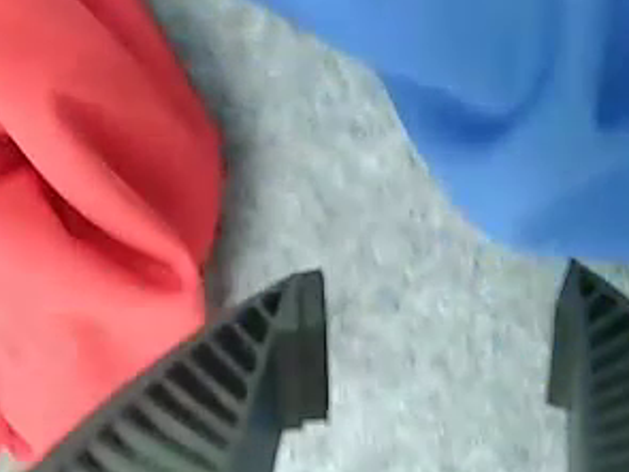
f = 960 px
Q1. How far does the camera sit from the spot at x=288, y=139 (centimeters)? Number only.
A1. 26.4

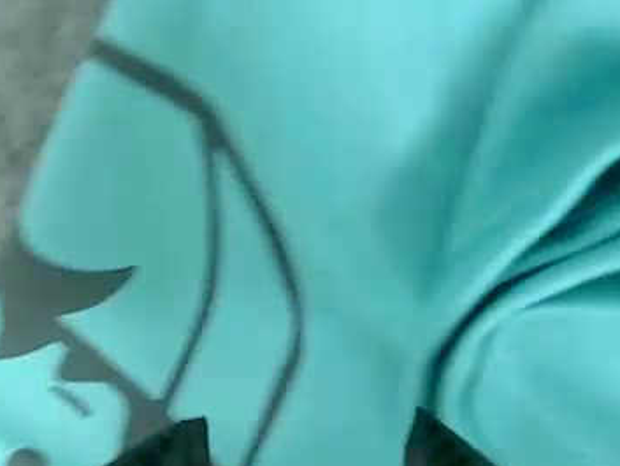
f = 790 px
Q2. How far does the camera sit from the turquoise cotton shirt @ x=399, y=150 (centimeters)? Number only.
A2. 15.4

